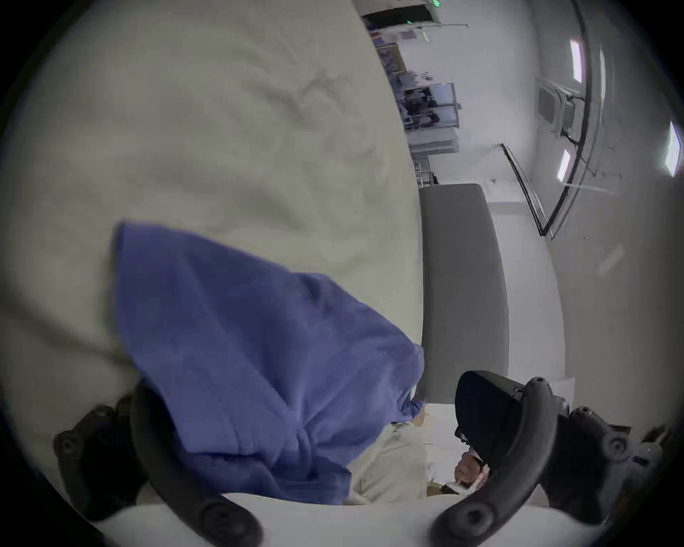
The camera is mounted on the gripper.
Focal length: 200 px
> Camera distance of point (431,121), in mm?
~5133 millimeters
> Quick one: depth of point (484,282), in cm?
~97.6 centimeters
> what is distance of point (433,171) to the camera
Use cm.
~651.3 centimeters
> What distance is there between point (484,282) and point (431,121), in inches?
~276.6 inches
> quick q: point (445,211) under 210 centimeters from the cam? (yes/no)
Yes
